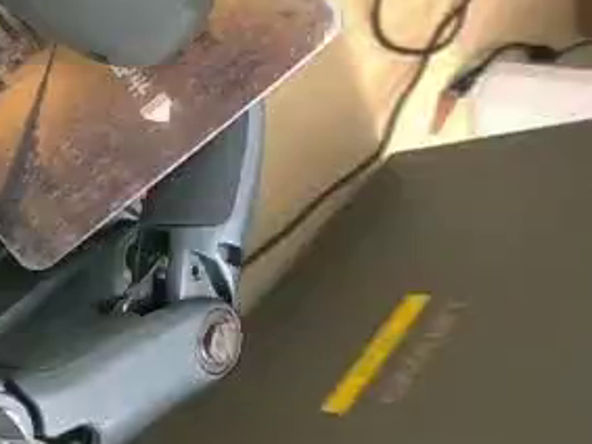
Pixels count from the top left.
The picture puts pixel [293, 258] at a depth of 53.1 cm.
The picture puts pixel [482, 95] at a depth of 68.9 cm.
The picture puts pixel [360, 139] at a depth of 57.9 cm.
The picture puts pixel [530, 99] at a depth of 66.3 cm.
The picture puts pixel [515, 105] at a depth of 67.6 cm.
